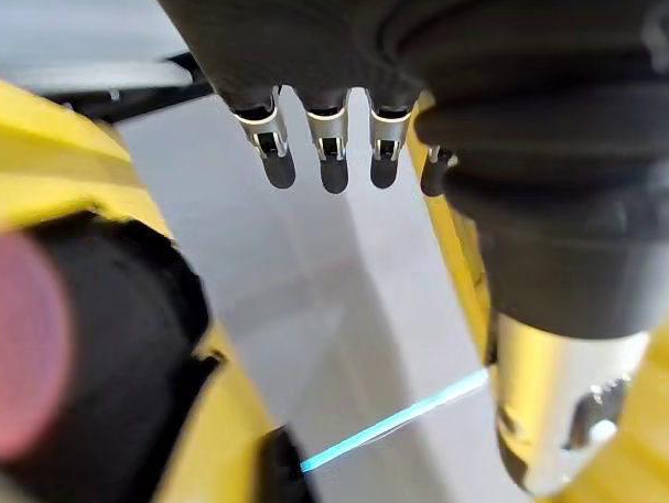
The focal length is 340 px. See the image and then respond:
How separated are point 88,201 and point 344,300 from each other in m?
0.548

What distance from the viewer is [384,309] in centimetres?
67.7

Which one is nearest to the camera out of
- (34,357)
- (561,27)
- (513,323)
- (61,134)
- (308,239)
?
(561,27)

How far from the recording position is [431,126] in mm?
68

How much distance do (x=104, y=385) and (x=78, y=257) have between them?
0.138 ft

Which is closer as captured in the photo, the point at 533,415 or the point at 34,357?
the point at 533,415

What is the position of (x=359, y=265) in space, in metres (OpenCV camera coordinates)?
(0.049, 0.027, 0.663)

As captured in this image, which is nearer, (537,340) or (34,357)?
(537,340)

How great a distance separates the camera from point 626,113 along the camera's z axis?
1.78 inches

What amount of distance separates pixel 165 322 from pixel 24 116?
0.110m

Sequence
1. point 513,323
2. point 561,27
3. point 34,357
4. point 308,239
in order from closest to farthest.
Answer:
point 561,27, point 513,323, point 34,357, point 308,239

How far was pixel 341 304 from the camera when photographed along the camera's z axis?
26.27 inches

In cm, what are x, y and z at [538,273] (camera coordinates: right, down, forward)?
(3.5, 0.4, 5.9)

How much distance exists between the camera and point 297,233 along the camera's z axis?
64.1cm

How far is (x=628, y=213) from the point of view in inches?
1.94

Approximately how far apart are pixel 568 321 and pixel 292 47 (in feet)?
0.252

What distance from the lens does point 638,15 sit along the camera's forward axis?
0.137 ft

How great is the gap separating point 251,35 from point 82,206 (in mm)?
103

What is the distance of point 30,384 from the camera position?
0.374ft

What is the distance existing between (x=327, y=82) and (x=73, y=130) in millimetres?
156

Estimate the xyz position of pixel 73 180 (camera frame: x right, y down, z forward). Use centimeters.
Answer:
(-10.7, -2.9, 14.9)

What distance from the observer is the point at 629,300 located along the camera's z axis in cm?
5.4
